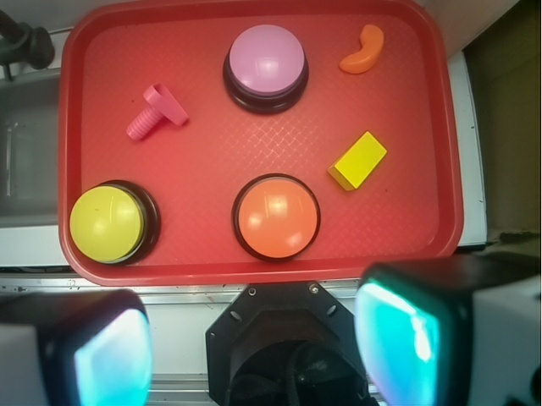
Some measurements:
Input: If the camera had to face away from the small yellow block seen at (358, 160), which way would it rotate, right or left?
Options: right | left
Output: left
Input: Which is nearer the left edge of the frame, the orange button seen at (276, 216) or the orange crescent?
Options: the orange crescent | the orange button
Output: the orange button
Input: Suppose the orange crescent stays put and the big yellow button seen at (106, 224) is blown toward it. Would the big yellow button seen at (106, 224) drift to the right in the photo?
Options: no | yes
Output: yes
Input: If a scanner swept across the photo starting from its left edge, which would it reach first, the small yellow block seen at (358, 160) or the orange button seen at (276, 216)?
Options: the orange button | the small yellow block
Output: the orange button
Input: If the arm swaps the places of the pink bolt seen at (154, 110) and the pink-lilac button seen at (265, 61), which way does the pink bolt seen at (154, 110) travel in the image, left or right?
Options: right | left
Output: right
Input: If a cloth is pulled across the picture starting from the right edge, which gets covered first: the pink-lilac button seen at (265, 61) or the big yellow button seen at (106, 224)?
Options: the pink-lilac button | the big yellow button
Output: the pink-lilac button
